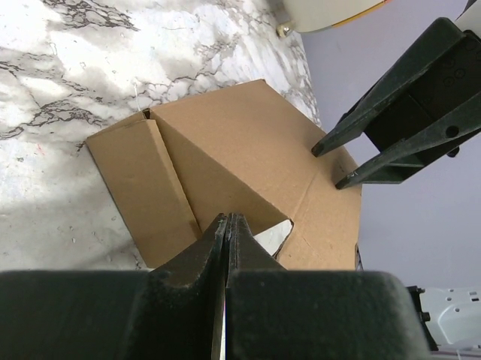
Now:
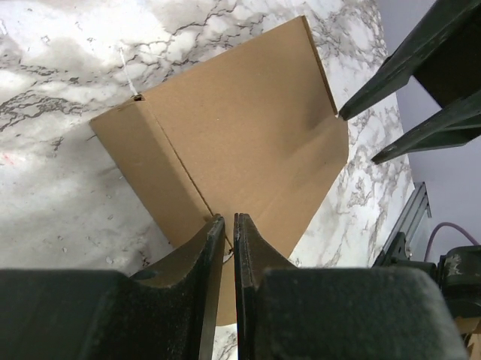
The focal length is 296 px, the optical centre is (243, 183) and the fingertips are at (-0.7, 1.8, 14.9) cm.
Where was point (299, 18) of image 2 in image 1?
[262, 80]
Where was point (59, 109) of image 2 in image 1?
[85, 119]
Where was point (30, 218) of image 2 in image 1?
[50, 205]
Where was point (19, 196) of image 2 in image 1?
[44, 184]
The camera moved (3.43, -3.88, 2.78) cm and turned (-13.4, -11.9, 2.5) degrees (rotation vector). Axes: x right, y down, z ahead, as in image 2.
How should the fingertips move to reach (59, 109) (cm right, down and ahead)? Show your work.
In image 1: (85, 119)
Lens distortion: small
Without the rotation = (85, 119) rotated by (13.4, 11.9, -2.5) degrees = (145, 56)
Parallax in x = 145 - 59 = 86 px
Pixels from centre = 145 - 243 = -98 px
Depth = (focal length * move right - pixels from centre * move ahead) / parallax = (296 * 3.43 - (-98) * 2.78) / 86 = (1015.28 - (-272.44)) / 86 = 1287.72 / 86 = 15.0 cm
Right of the camera = (x - centre x) * depth / focal length = (59 - 243) * 15.0 / 296 = -9.3 cm
Down from the camera = (y - centre y) * depth / focal length = (109 - 183) * 15.0 / 296 = -3.8 cm
Offset = (right, down, depth) - fingertips = (-9.3, -3.8, 15.0) - (-0.7, 1.8, 14.9) = (-8.6, -5.6, 0.1) cm
Between the fingers? no
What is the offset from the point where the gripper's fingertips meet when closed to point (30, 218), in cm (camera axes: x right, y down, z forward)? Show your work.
In image 1: (50, 205)
Lens distortion: small
Without the rotation = (50, 205) rotated by (13.4, 11.9, -2.5) degrees = (127, 143)
Parallax in x = 127 - 30 = 97 px
Pixels from centre = 127 - 243 = -116 px
Depth = (focal length * move right - pixels from centre * move ahead) / parallax = (296 * 3.43 - (-116) * 2.78) / 97 = (1015.28 - (-322.48)) / 97 = 1337.76 / 97 = 13.8 cm
Right of the camera: about -10.1 cm
Down from the camera: about 1.6 cm
Offset = (right, down, depth) - fingertips = (-10.1, 1.6, 13.8) - (-0.7, 1.8, 14.9) = (-9.4, -0.2, -1.1) cm
Between the fingers? no
